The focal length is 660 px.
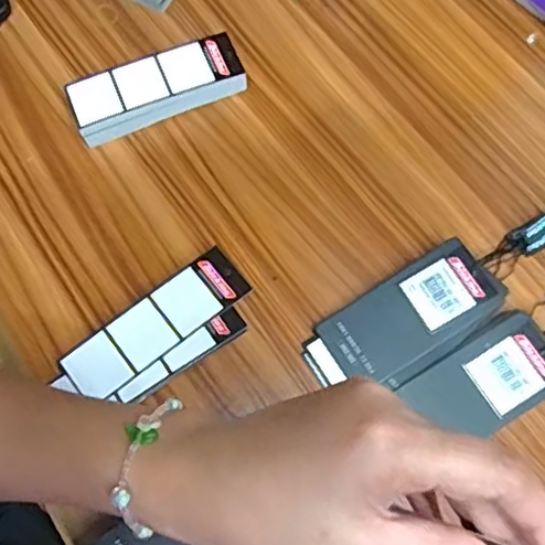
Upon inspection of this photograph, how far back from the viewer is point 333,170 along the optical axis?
1.536 ft

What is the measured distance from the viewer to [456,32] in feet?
1.68

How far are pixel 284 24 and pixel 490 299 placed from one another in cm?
25.3

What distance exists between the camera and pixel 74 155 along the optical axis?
453 mm

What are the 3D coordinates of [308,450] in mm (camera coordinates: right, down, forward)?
(11, 60, 227)

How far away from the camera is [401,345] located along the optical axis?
41.7cm

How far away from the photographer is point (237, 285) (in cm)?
40.8

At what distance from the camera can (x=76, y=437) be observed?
265 mm

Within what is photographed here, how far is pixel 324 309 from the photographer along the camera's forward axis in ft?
1.40

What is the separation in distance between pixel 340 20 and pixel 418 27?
60 millimetres

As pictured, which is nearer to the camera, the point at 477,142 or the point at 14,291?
the point at 14,291

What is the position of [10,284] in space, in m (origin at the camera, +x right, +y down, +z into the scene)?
(-0.175, 0.007, 0.425)

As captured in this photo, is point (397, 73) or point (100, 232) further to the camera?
point (397, 73)

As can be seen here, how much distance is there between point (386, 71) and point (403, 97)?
2.5cm

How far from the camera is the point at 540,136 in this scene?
48.3cm

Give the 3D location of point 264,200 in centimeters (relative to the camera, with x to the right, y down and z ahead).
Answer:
(-0.7, -5.1, 45.8)

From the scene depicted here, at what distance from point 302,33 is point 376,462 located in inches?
14.68

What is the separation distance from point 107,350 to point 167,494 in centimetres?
15.8

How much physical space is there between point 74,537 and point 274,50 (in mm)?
360

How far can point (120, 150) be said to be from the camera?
0.46 metres
